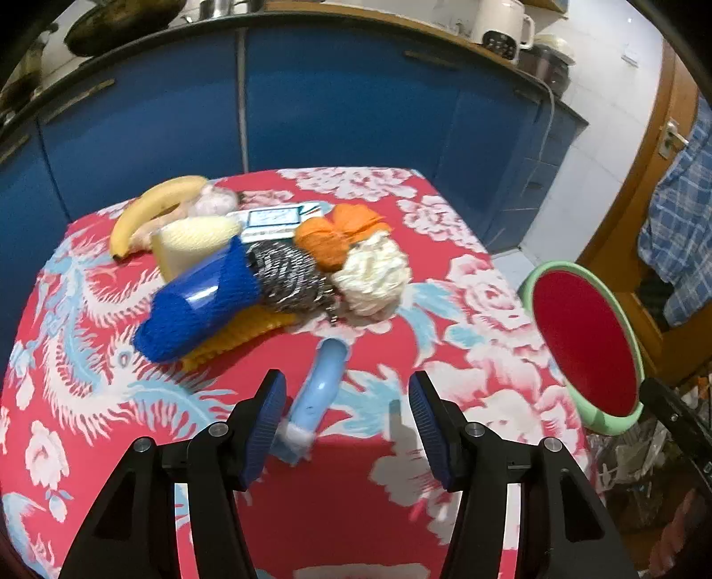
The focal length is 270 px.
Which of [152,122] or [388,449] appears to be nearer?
[388,449]

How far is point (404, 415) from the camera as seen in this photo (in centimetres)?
15.5

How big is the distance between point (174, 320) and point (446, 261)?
0.752ft

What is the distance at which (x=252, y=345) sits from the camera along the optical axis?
0.175 metres

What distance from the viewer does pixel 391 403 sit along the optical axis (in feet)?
0.525

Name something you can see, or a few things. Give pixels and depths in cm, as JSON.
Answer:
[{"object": "orange paper wad", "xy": [334, 236], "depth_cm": 19.4}, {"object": "banana", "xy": [151, 209], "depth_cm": 23.2}, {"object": "red floral tablecloth", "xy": [445, 285], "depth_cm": 22.8}, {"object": "light-blue plastic handle", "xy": [323, 388], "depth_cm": 15.1}, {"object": "white paper wad", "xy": [374, 276], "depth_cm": 16.4}]

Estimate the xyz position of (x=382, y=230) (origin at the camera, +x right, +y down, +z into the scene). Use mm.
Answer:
(24, -55, 199)

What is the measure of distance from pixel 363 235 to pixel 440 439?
155 millimetres

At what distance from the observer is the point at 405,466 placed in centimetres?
13.6

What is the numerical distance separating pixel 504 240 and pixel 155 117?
1.307 m

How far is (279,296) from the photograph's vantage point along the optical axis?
5.95 inches

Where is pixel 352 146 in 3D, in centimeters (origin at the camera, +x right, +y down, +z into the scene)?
(0.5, -32.2, 49.5)

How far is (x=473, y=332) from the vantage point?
0.654 feet

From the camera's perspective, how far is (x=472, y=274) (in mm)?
243

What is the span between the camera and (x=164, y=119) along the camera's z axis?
291 mm

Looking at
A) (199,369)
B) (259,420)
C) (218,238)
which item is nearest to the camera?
(259,420)

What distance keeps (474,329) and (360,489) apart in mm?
144

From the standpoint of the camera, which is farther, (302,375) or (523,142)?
(523,142)
